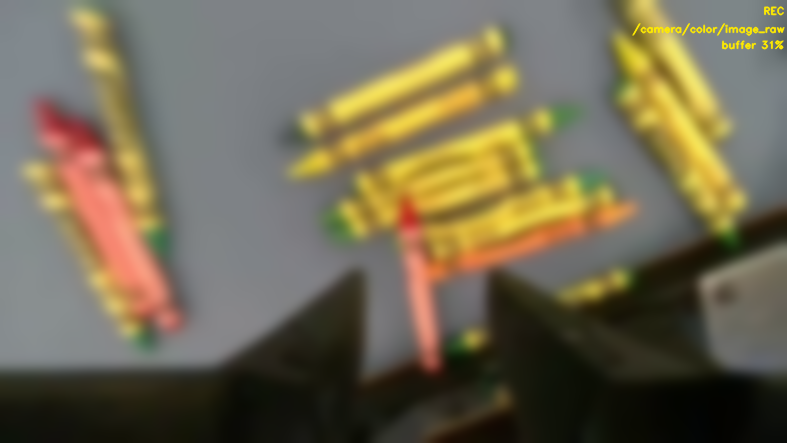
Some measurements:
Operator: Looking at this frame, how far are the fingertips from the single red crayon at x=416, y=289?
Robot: ~2.5 inches.
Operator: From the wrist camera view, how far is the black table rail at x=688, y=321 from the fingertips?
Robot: ~4.8 inches.
